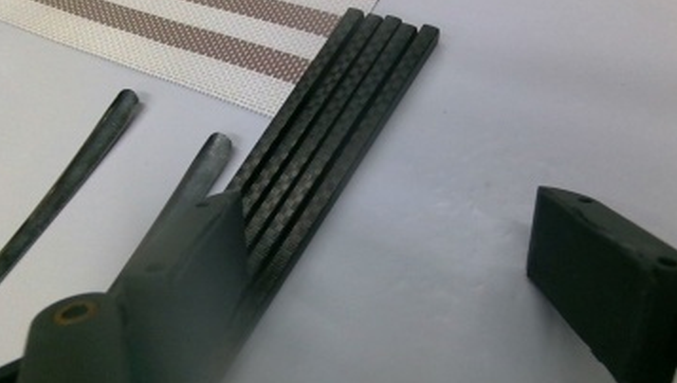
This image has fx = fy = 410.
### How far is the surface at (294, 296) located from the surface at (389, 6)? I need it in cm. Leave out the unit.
10.7

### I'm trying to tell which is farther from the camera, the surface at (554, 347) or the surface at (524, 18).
surface at (524, 18)

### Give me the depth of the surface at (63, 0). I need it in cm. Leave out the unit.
18.3

